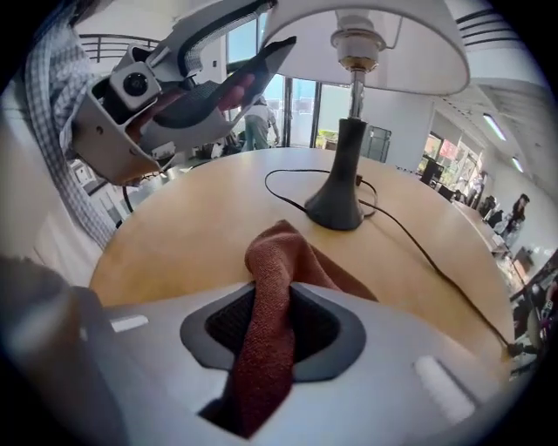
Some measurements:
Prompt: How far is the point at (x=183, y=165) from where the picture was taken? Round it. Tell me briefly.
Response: Looks like 10 ft.

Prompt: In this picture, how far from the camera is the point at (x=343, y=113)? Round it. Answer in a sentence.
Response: That's 8 ft.

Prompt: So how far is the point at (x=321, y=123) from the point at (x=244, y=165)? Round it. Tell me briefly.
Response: Looks like 12 ft.

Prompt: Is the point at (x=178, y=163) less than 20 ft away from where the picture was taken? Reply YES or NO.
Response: YES

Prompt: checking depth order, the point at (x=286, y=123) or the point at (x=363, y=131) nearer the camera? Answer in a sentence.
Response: It's the point at (x=363, y=131).

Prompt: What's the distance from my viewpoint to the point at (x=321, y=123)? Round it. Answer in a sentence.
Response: The depth is 9 ft.

